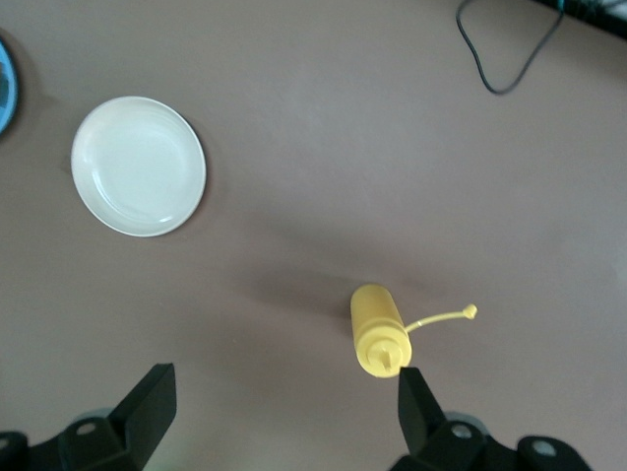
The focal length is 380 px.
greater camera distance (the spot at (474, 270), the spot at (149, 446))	spot at (474, 270)
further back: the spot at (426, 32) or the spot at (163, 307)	spot at (163, 307)
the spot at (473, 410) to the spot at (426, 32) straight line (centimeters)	57.4
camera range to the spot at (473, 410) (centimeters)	60.5
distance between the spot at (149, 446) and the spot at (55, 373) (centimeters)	66.3
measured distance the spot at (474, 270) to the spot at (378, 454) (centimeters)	34.7
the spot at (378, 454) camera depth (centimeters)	63.0
